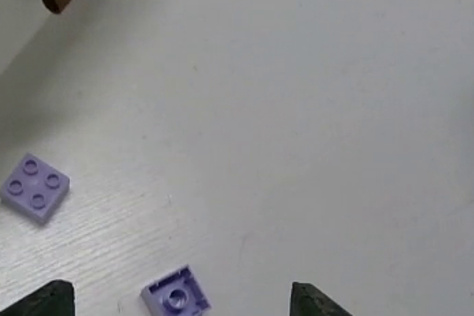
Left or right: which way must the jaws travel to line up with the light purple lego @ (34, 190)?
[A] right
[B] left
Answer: B
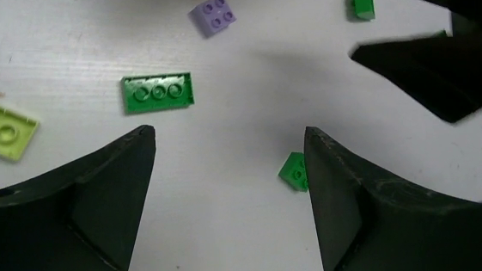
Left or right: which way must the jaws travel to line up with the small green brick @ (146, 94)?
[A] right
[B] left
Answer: B
